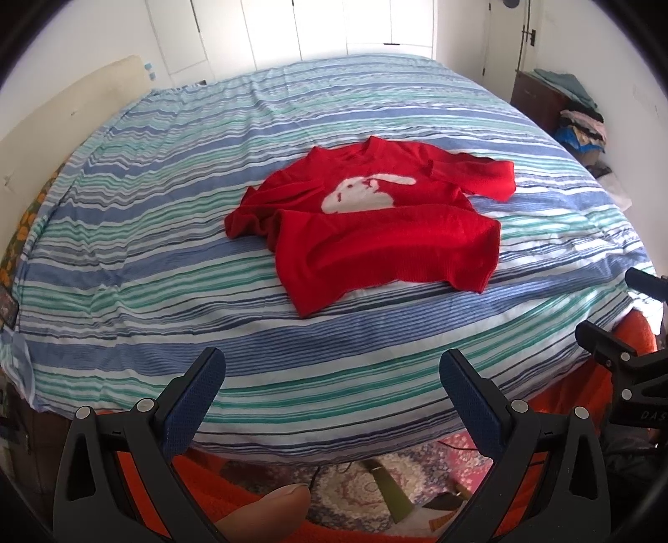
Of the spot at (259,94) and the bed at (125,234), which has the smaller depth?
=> The bed at (125,234)
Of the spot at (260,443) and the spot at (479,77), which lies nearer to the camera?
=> The spot at (260,443)
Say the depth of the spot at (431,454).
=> 54.5 cm
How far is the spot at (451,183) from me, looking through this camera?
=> 41.3 cm
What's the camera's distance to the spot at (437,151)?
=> 47.2 cm
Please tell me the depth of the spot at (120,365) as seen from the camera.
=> 27.7 cm
